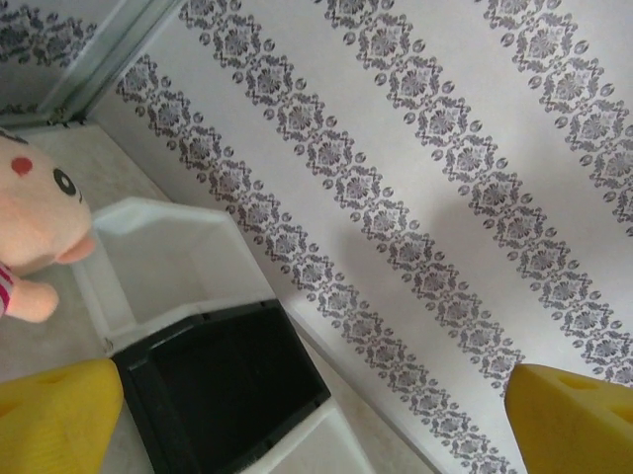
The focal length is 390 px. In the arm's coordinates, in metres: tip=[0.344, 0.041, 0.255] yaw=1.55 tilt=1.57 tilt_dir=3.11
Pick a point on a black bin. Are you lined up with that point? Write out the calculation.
Black bin: pixel (225, 387)
Spot straight below the gripper: below the image
Gap right in the image ≈ 0.125 m
Gap up in the image ≈ 0.216 m
Image right, in the arm's axes = (cos(yaw), sin(yaw)) = (cos(1.55), sin(1.55)) = (0.021, 1.000)
Image up, in the arm's axes = (-sin(yaw), cos(yaw)) = (-1.000, 0.021)
Move = gap right · image right + gap up · image up = 0.125 · (0.021, 1.000) + 0.216 · (-1.000, 0.021) = (-0.213, 0.130) m
New position = tip + move = (0.344, 0.041) + (-0.213, 0.130) = (0.131, 0.171) m
Distance to move = √((-0.213)² + 0.130²) = 0.250 m
Lined up (within 0.02 m)? 0.250 ≥ 0.02, so no
